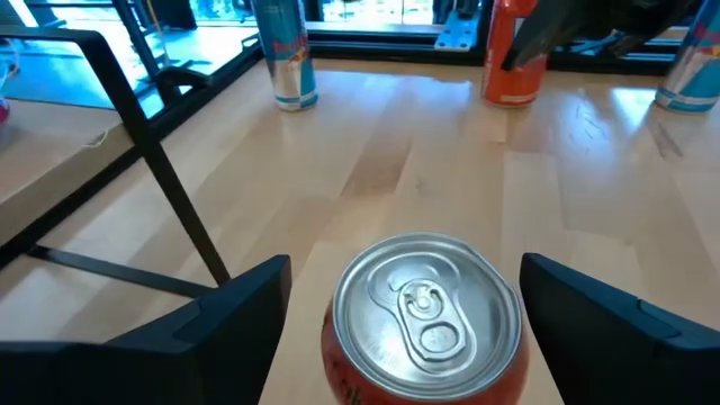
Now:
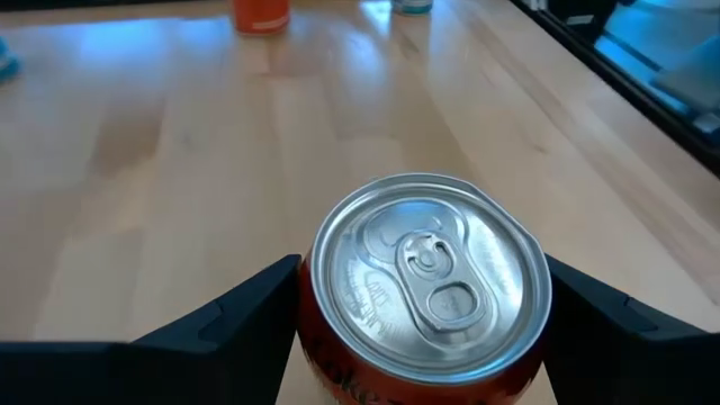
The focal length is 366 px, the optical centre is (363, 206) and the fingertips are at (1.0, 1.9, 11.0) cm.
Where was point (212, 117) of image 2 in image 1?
[446, 172]
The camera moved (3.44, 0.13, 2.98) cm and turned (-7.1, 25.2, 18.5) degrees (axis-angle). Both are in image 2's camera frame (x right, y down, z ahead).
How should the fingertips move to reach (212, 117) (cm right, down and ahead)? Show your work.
Match in image 1: (446, 172)
Lens distortion: small
Corrected for the turn = (446, 172) rotated by (7.1, -25.2, -18.5) degrees = (262, 126)
Shift in x = 262 - 212 = 50 px
Pixels from centre = 262 - 363 = -101 px
Depth = (focal length × move right - pixels from centre × move ahead) / shift = (366 × 3.44 - (-101) × 2.98) / 50 = (1259.04 - (-300.98)) / 50 = 1560.02 / 50 = 31.2 cm
Right of the camera ≈ -13.0 cm
Down from the camera ≈ -7.7 cm
From the fingertips = (right, down, depth) - fingertips = (-13.0, -7.7, 31.2) - (1.0, 1.9, 11.0) = (-14.0, -9.6, 20.2) cm
Is that point where the fingertips would close? no
